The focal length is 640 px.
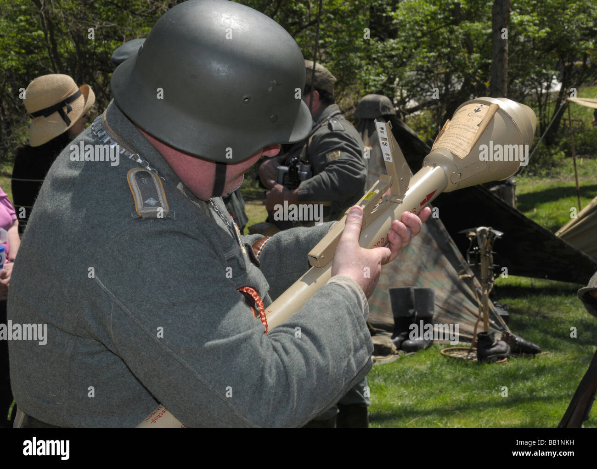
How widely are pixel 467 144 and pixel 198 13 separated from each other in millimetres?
1101

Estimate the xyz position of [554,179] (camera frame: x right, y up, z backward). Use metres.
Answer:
(5.59, 1.20, -13.95)

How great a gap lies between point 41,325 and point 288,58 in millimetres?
949

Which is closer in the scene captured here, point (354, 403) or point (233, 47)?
point (233, 47)

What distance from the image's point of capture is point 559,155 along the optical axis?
15.2 metres

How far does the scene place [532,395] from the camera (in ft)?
16.9

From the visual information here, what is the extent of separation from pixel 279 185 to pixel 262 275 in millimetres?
3418

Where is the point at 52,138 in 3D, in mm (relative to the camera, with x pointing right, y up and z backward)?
(-1715, 673, -4453)

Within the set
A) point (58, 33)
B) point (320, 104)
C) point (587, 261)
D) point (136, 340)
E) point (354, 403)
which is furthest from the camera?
point (58, 33)

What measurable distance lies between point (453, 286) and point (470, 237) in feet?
2.72

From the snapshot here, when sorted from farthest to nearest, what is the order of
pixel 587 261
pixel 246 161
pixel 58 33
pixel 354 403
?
1. pixel 58 33
2. pixel 587 261
3. pixel 354 403
4. pixel 246 161

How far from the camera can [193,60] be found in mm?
1650

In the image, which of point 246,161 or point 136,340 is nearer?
point 136,340

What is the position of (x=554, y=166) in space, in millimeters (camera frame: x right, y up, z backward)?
(5993, 1580, -14945)

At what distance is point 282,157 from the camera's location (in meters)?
5.54

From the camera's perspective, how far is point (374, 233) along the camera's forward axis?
6.86ft

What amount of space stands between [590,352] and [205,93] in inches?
216

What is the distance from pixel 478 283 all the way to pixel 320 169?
8.16 ft

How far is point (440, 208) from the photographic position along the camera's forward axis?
7750mm

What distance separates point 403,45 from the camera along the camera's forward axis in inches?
619

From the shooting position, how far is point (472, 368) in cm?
576

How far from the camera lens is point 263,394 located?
57.5 inches

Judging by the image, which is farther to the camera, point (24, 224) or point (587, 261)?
point (587, 261)
